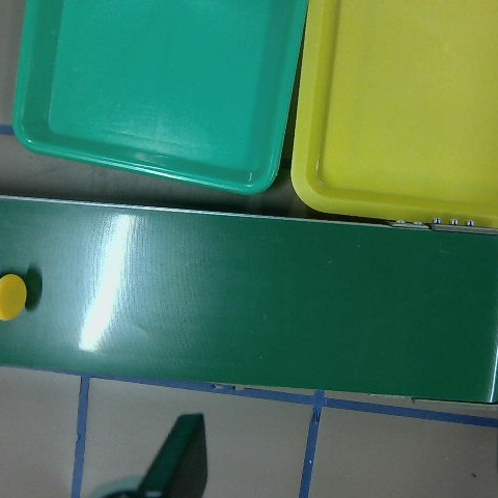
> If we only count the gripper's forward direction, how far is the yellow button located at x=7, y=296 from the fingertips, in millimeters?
Roughly 246 mm ahead of the tips.
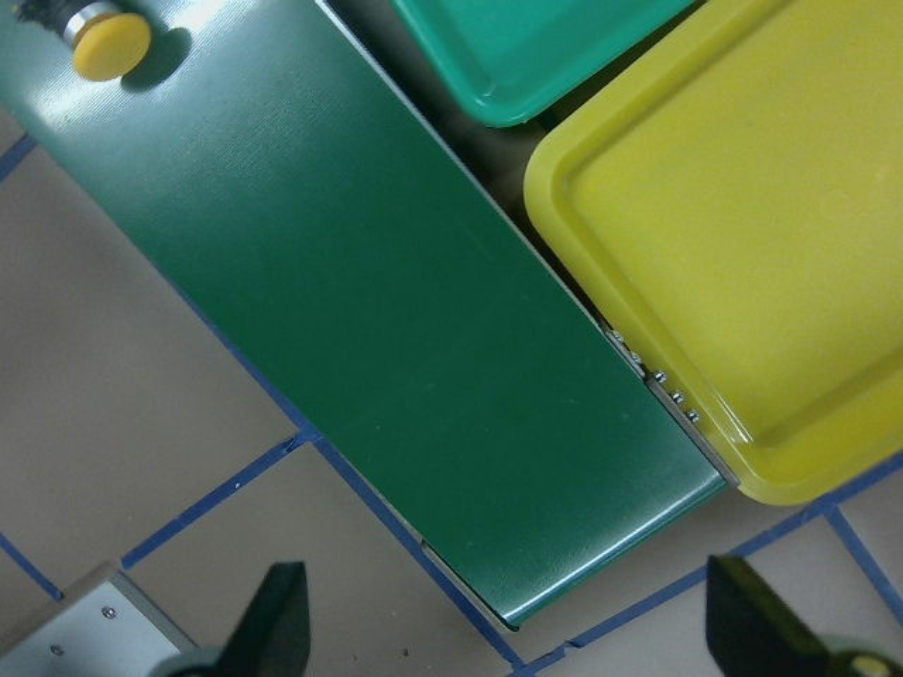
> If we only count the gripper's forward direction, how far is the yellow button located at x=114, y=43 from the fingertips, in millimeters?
Roughly 150 mm ahead of the tips.
